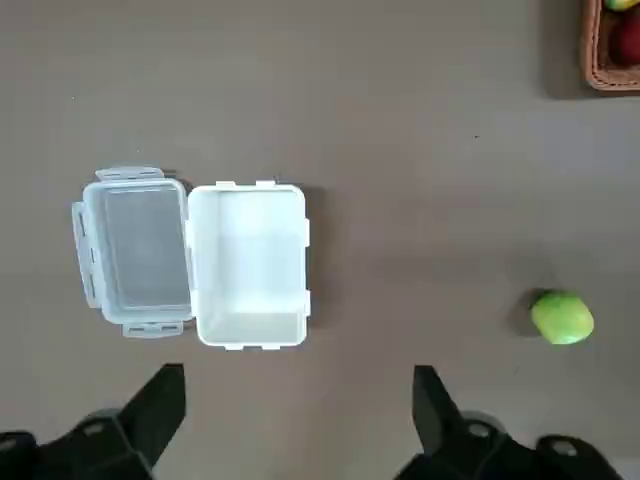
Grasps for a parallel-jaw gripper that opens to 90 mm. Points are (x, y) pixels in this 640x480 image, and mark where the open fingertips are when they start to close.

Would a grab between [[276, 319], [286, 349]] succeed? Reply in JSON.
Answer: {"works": true}

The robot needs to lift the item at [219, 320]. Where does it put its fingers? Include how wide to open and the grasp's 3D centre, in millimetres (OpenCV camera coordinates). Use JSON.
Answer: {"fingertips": [[282, 261], [323, 274]], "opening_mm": 60, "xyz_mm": [-26, 31, 539]}

